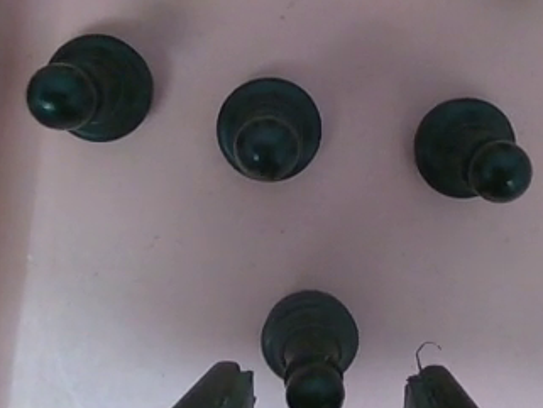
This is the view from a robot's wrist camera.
Query: Tell me the distance from the camera to the spot at pixel (376, 168).
Result: 104 mm.
Query: If I'm looking through this camera, how far away is the spot at pixel (445, 217)?
Result: 106 mm.
Query: So how far away from us is the spot at pixel (329, 176) in this picture?
Result: 105 mm.
Query: Say the depth of the spot at pixel (173, 126).
Result: 103 mm.
Query: How far is the spot at pixel (361, 325) from where the picture was taken?
Result: 111 mm.
Query: Camera distance of the spot at pixel (170, 190)?
Result: 106 mm.
